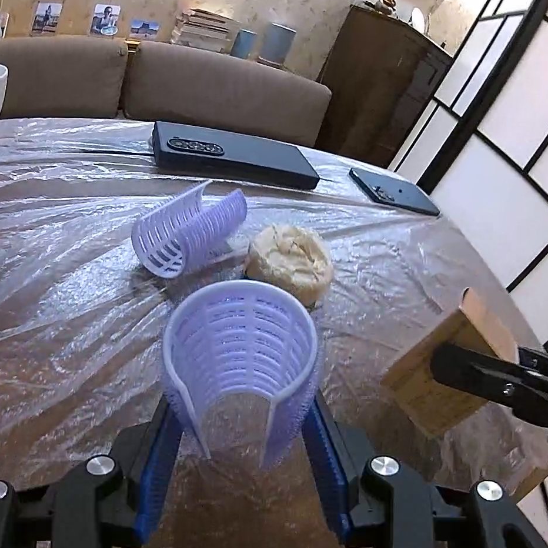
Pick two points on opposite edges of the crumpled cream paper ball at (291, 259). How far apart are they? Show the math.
Actual span ≈ 5.3 cm
Endpoints: (253, 239), (331, 281)
Apparent span = √((331 - 253)² + (281 - 239)²) = 89 px
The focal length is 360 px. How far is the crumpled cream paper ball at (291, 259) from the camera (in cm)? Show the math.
Distance from the camera = focal length · actual span / apparent span = 360 · 5.3 / 89 = 21.4 cm
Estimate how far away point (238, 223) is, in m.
0.212
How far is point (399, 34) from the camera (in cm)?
116.3
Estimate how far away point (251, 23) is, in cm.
133.3
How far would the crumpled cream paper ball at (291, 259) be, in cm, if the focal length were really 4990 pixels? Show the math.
Distance from the camera = focal length · actual span / apparent span = 4990 · 5.3 / 89 = 297.2 cm
